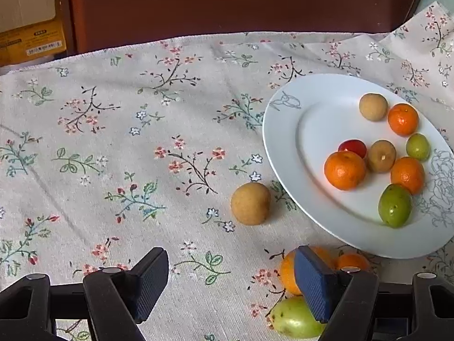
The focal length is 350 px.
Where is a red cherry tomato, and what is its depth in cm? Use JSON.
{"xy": [354, 146], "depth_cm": 27.9}
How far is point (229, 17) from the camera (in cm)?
34.9
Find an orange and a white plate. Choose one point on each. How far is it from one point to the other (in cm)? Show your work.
Orange: at (344, 169), depth: about 25.1 cm
White plate: at (313, 114), depth: about 31.5 cm
Gap in the image plane: about 5.1 cm
Depth gap = 31.5 - 25.1 = 6.4 cm
Distance = sqrt(gap in the image plane^2 + depth gap^2) = sqrt(5.1^2 + 6.4^2) = 8.2 cm
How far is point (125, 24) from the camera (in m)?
0.312
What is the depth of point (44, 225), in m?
0.213
